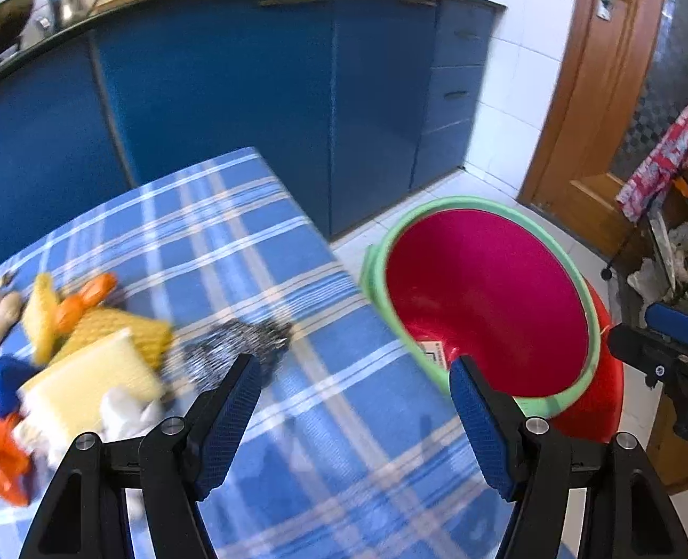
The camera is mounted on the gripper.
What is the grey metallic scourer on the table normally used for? Scrubbing pots and pans
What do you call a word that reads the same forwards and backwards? It is called a palindrome.
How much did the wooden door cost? The photo can't show what the door cost.
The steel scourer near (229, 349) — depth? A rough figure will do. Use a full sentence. The image puts the steel scourer near (229, 349) at a depth of 18 centimetres.
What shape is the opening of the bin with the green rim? Round
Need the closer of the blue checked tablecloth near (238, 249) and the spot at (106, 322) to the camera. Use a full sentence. Measured from the camera, the closer of the blue checked tablecloth near (238, 249) and the spot at (106, 322) is the spot at (106, 322).
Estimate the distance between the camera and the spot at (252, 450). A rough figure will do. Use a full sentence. The distance from the camera to the spot at (252, 450) comes out to 17 centimetres.
